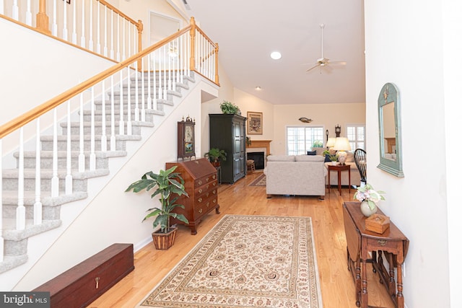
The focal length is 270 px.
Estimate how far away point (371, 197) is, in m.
2.109
